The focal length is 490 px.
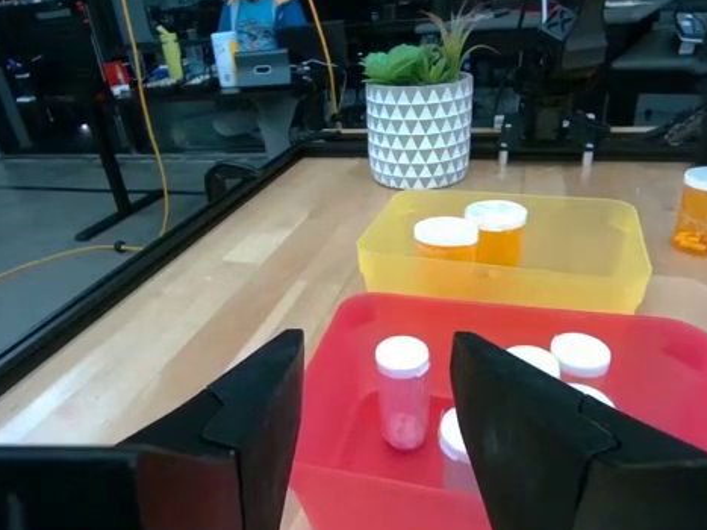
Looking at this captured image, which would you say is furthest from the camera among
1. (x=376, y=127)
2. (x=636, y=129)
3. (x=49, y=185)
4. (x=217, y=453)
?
(x=49, y=185)

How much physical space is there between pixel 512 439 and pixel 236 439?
0.139 feet

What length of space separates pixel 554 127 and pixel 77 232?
106.00 inches

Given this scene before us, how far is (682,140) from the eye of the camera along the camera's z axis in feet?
2.085

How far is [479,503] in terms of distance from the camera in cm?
17.3

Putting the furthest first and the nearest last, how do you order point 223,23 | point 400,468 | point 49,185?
point 49,185
point 223,23
point 400,468

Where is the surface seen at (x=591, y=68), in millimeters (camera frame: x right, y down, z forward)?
(292, -241, 613)

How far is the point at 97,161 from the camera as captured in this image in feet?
12.694

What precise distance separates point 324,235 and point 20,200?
3526 millimetres

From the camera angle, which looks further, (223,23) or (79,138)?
(79,138)

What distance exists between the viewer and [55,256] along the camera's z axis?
238.7 cm

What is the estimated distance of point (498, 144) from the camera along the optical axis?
70.1 centimetres

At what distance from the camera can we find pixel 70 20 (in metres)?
1.982

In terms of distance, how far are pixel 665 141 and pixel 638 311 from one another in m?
0.398

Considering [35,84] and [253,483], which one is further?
[35,84]

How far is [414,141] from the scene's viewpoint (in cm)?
59.5

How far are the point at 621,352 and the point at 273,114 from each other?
6.725 ft

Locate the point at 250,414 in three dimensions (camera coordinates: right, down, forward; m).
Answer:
(-0.014, 0.021, 0.067)

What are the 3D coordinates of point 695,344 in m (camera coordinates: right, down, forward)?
(0.165, 0.038, 0.240)

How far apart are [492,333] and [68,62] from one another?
8.025ft

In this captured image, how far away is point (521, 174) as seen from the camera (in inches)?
25.50

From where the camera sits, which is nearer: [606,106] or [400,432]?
[400,432]

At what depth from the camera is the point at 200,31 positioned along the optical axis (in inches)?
91.50
